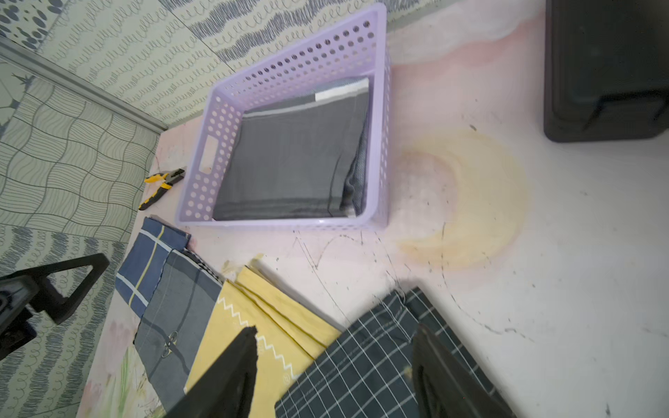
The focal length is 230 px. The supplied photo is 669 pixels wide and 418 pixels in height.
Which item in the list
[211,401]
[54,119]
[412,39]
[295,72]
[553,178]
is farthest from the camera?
[54,119]

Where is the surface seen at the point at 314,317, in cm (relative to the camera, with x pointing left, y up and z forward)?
(2.1, -13.0, 29.3)

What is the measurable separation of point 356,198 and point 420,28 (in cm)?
25.9

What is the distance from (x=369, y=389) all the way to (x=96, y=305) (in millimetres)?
730

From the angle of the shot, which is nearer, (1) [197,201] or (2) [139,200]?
(1) [197,201]

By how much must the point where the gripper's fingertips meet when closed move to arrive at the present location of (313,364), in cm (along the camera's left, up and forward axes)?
(2.1, -11.8, 17.0)

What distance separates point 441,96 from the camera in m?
0.299

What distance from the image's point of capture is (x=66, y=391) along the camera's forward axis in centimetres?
53.9

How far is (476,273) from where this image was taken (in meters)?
0.231

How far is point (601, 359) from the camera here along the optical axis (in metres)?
0.177

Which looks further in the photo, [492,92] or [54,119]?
[54,119]

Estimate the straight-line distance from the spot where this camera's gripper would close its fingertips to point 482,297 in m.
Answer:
0.196

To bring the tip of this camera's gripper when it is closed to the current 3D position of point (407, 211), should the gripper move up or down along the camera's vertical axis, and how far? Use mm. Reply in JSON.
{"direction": "up", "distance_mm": 43}

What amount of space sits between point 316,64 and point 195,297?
0.423m

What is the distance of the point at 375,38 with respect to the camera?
1.032ft

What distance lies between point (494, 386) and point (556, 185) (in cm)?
17.7

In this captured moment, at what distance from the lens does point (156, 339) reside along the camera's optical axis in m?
0.434

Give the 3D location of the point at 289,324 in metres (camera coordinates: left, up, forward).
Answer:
(0.054, -0.144, 0.303)

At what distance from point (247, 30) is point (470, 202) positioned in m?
0.461

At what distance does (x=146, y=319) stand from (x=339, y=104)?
1.723ft

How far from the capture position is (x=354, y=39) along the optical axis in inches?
12.65

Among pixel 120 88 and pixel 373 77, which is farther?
pixel 120 88

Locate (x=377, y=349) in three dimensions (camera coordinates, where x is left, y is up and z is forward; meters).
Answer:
(-0.048, -0.140, 0.244)

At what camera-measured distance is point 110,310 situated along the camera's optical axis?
1.877ft

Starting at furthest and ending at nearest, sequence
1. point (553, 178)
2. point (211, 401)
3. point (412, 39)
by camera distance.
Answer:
point (412, 39) > point (553, 178) > point (211, 401)

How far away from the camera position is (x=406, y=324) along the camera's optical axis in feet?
0.768

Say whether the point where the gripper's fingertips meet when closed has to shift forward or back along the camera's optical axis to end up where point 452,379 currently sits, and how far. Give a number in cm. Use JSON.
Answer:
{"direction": "back", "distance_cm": 2.7}
